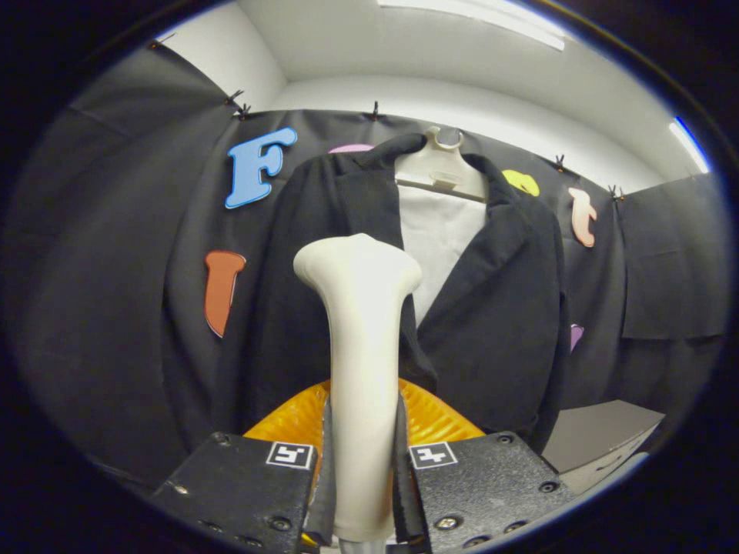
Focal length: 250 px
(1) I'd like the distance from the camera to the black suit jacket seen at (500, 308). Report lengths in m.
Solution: Around 0.24 metres.
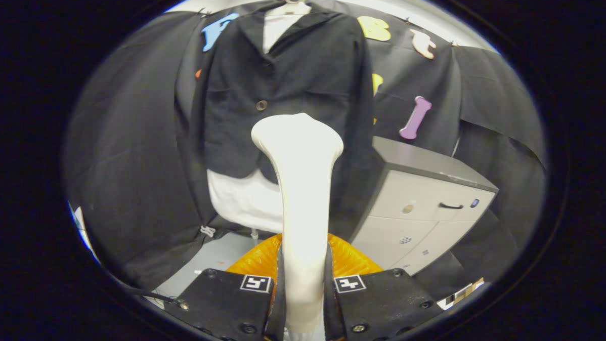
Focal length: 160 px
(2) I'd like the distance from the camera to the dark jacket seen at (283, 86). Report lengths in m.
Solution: Around 0.31 metres.
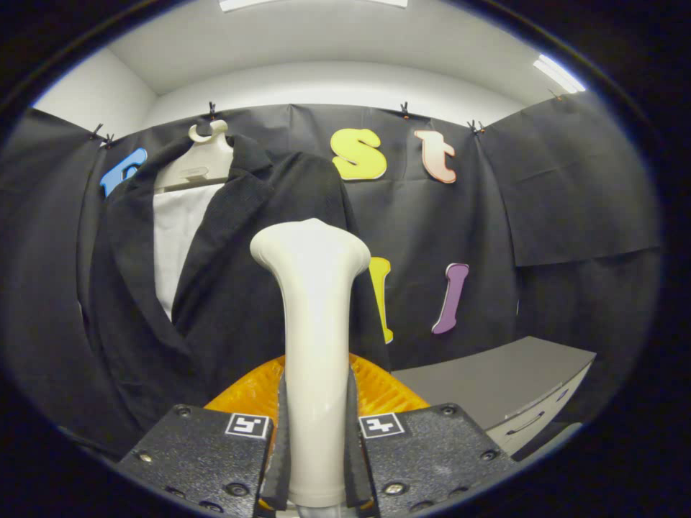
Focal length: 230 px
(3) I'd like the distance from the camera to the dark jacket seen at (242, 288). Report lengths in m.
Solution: Around 0.23 metres.
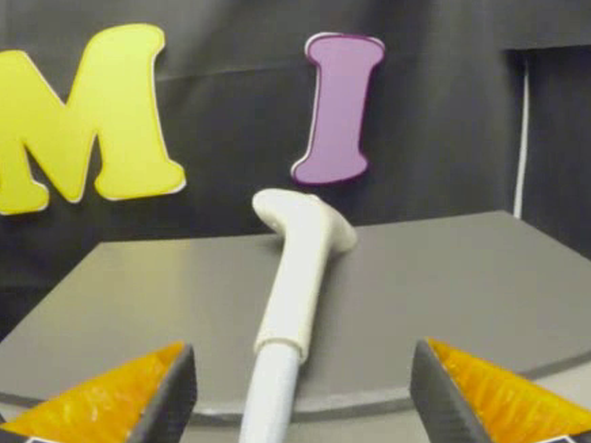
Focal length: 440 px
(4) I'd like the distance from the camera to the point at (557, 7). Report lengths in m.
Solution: Around 0.50 metres.
